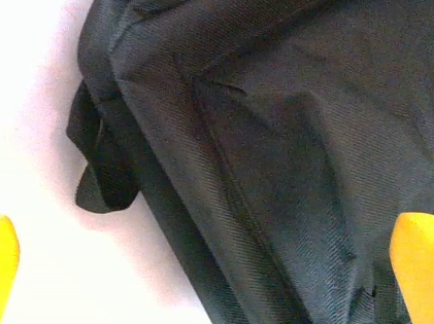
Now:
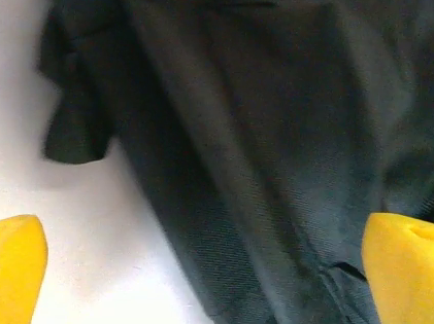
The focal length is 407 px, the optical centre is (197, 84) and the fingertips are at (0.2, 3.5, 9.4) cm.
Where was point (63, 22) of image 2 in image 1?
[89, 91]
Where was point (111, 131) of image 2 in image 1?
[137, 186]
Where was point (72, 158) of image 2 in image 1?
[96, 207]
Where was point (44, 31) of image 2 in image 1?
[74, 100]
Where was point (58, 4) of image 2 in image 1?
[84, 78]
